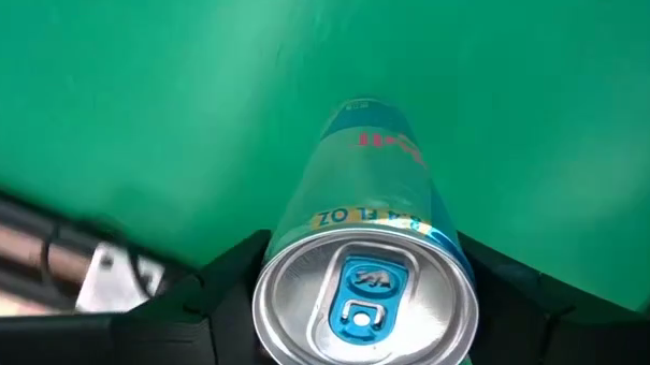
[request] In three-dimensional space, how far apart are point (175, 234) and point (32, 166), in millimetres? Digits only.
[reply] 104
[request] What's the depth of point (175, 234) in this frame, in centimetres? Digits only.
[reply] 25.4
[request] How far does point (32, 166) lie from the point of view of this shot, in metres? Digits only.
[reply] 0.233
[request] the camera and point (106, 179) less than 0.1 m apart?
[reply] No
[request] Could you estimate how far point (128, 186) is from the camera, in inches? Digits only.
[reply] 9.6
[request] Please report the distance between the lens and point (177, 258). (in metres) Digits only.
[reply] 0.257
